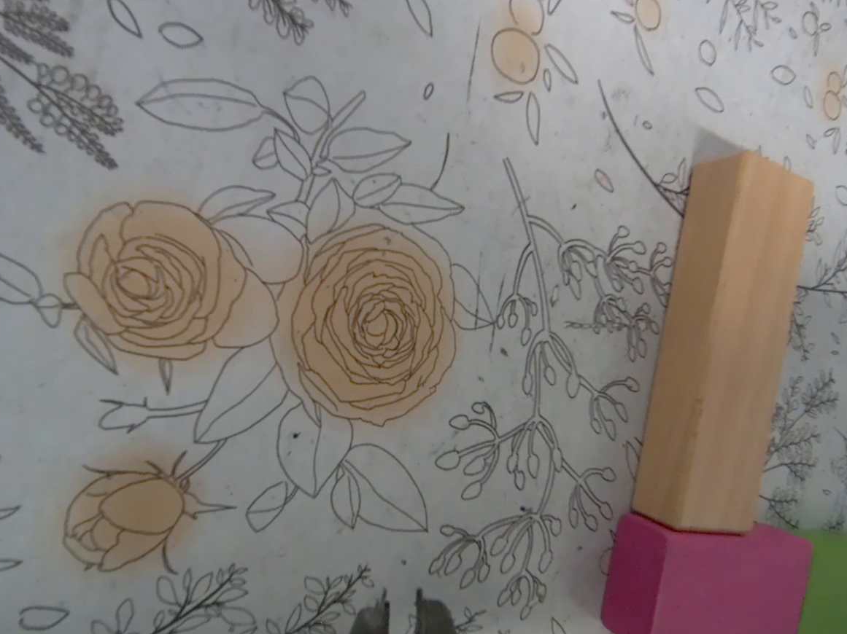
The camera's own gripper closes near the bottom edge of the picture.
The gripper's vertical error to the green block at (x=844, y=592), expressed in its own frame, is 4 centimeters down.
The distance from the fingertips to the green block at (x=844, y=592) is 15 centimeters.
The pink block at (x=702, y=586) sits 12 centimeters from the camera.
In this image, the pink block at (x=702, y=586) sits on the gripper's right.
